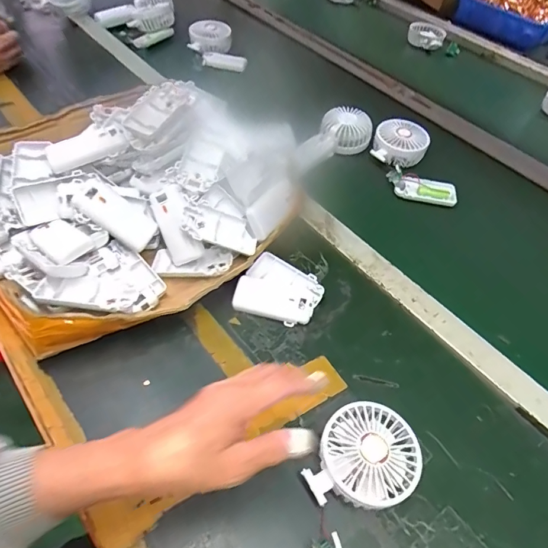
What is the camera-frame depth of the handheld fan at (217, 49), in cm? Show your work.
Edges: (189, 26), (243, 70)
Real span across the view ≈ 14.8 cm
Span in pixels = √((243 − 189)² + (70 − 26)²) = 70 px
Focal length ≈ 420 px
Distance from the camera = focal length × real span ÷ span in pixels = 420 × 14.8 ÷ 70 = 88.8 cm
